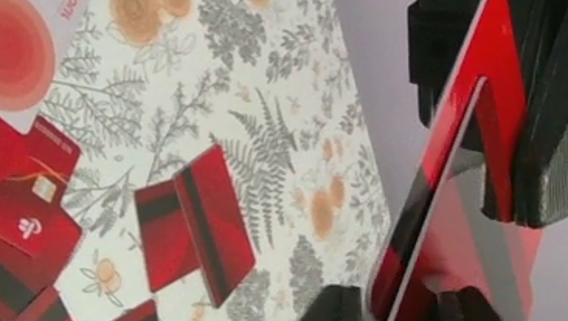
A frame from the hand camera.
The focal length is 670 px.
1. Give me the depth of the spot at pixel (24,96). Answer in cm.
The camera is 30.2 cm from the spot at pixel (24,96).
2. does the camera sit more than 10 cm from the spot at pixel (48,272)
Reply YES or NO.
YES
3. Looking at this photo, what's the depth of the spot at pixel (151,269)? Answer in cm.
It's about 36.8 cm away.
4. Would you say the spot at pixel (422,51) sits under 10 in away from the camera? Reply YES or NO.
YES
